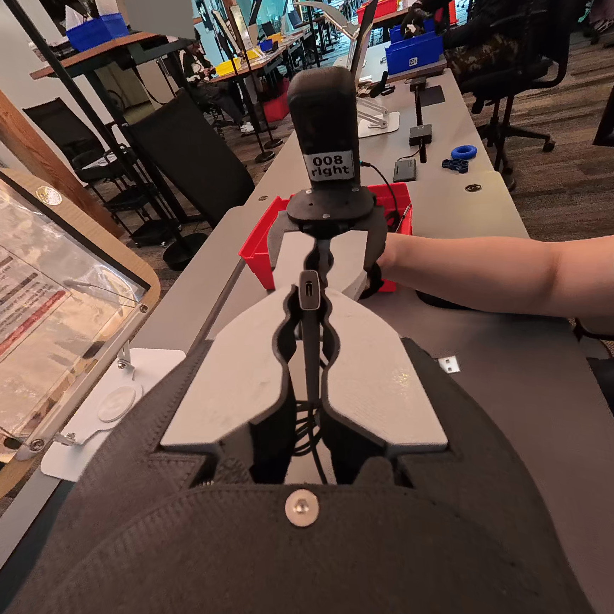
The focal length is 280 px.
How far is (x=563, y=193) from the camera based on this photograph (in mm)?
1603

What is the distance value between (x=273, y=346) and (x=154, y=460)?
1.67 inches

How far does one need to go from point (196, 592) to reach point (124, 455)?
3.3 centimetres

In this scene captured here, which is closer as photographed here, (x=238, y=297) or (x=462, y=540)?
(x=462, y=540)

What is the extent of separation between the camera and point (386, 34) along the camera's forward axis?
316.1 centimetres

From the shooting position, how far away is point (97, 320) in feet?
1.25

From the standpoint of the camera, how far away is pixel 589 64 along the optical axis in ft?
8.93

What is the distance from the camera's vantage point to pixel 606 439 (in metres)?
0.29

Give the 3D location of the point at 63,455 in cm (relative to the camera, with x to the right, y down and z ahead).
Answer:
(-37.4, 22.9, 44.5)

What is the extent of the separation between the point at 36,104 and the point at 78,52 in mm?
3017

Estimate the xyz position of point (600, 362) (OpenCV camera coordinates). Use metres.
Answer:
(0.505, 0.095, 0.479)

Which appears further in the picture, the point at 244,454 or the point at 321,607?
the point at 244,454

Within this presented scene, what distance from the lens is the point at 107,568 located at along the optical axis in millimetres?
43

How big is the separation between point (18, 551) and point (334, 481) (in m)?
0.42

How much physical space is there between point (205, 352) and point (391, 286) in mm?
442

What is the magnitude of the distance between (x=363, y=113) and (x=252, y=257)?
95.1 centimetres

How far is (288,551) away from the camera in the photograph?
0.146 feet

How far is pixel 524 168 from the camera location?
1.86 meters

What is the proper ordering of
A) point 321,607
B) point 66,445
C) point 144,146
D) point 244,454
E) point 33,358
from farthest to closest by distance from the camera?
1. point 144,146
2. point 66,445
3. point 33,358
4. point 244,454
5. point 321,607

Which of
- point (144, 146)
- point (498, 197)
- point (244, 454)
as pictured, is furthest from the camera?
point (144, 146)

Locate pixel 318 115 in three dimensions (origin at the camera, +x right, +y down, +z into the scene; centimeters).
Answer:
(0.8, -13.0, 19.4)

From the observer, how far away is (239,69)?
3.48 metres
